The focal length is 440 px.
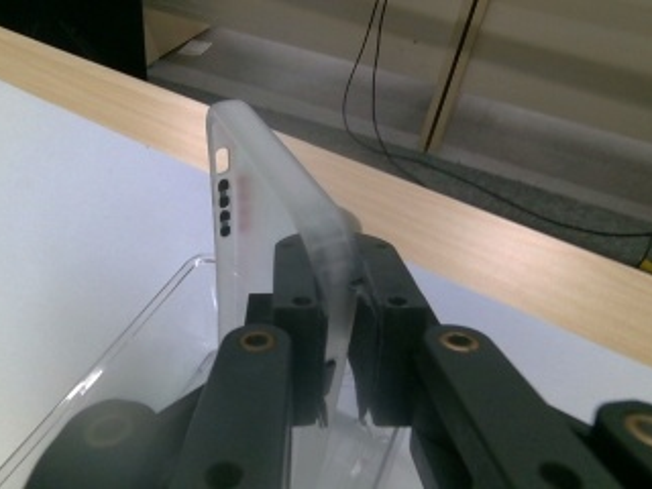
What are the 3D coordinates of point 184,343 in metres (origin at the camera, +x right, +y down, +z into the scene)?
(-0.065, 0.045, 0.197)

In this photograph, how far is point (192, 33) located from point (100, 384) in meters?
2.102

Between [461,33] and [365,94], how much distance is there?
37.4cm

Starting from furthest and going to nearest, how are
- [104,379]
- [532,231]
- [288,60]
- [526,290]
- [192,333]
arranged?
[288,60], [532,231], [526,290], [192,333], [104,379]

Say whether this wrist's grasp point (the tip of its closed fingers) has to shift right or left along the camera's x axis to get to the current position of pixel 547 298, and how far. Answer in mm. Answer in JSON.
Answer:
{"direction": "right", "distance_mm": 148}

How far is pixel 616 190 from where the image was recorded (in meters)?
1.468

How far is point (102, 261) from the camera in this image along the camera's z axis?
25.8 cm

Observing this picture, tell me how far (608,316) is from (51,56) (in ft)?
1.868

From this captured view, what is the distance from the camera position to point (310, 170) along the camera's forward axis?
37.6 centimetres

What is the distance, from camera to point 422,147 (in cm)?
151.7

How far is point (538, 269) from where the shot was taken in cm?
32.6

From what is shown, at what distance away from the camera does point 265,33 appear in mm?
1431

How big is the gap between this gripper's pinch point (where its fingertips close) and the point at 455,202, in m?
0.277

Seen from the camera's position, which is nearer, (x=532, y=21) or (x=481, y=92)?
(x=532, y=21)

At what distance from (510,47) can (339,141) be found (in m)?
0.585

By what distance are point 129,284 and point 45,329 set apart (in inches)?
1.91

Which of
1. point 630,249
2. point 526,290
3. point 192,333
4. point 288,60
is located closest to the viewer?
point 192,333

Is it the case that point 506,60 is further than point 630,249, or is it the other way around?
point 630,249

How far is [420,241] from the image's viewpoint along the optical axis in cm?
33.3

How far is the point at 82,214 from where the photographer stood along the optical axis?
28.1 centimetres

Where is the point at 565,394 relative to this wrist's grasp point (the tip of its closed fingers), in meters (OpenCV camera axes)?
(0.123, 0.071, 0.124)

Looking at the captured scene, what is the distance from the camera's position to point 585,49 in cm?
115.4

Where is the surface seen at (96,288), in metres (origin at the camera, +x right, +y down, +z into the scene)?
(-0.132, 0.025, 0.245)

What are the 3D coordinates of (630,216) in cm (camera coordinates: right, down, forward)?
(94.2, -8.5, 144.7)

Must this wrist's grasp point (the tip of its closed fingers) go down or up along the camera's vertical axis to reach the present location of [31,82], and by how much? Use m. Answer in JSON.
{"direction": "up", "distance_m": 0.170}

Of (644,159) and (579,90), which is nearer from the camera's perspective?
(579,90)

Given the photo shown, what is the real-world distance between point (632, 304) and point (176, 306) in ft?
0.988
